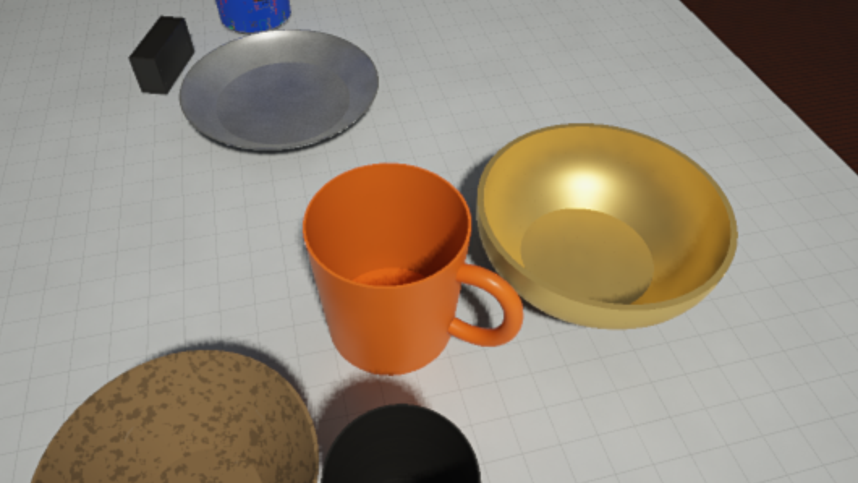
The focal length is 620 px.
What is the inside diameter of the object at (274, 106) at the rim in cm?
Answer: 15 centimeters.
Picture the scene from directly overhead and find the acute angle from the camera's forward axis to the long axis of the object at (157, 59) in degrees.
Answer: 6 deg.
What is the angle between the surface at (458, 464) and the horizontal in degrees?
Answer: 88 deg.
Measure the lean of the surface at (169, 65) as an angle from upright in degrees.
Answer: 0 deg.
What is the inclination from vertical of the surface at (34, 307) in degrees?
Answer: 90 deg.
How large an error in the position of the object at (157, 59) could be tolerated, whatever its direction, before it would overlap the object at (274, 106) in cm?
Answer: 2 centimeters.
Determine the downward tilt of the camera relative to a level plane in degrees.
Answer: 50 deg.
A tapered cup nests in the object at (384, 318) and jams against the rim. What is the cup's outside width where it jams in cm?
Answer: 8 centimeters.
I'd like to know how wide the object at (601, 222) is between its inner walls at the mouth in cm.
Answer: 14 centimeters.
